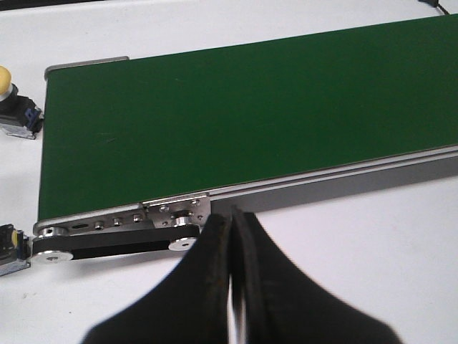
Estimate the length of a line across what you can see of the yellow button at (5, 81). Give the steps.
True span ≈ 2.2 cm
Edge pixels: (5, 69), (5, 92)
Span in the image = 92 − 69 = 23 px
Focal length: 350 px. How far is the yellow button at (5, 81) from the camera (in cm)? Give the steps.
Depth = focal length × true span / span in the image = 350 × 2.2 / 23 = 33.5 cm
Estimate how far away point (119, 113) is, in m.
0.309
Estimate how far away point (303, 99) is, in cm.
31.9
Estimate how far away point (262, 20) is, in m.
0.477
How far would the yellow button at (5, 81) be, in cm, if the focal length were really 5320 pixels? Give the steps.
Depth = focal length × true span / span in the image = 5320 × 2.2 / 23 = 508.9 cm
